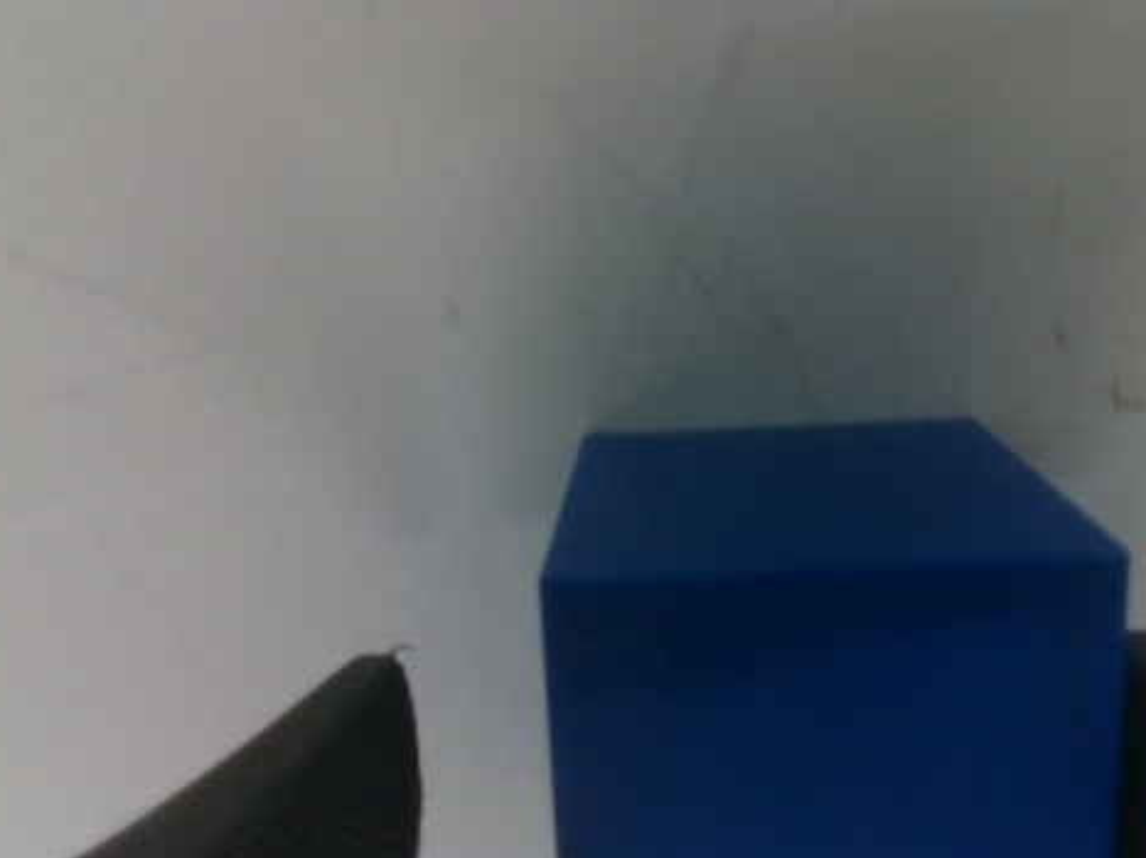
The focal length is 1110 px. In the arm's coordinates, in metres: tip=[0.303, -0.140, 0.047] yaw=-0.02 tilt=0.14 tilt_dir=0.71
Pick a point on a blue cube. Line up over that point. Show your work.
Blue cube: pixel (827, 650)
Where the gripper would land: (751, 733)
Gap right in the picture ≈ 0.006 m
Gap up in the picture ≈ 0.017 m
Picture right, in the arm's axes = (cos(yaw), sin(yaw)) = (cos(-0.02), sin(-0.02)) = (1.000, -0.020)
Picture up, in the arm's axes = (-sin(yaw), cos(yaw)) = (0.020, 1.000)
Move = gap right × picture right + gap up × picture up = 0.006 × (1.000, -0.020) + 0.017 × (0.020, 1.000) = (0.006, 0.017) m
Target = tip + move = (0.303, -0.140) + (0.006, 0.017) = (0.309, -0.123) m
Distance to move = √(0.006² + 0.017²) = 0.018 m
Lined up already (within 0.02 m)? 0.018 < 0.02, so yes
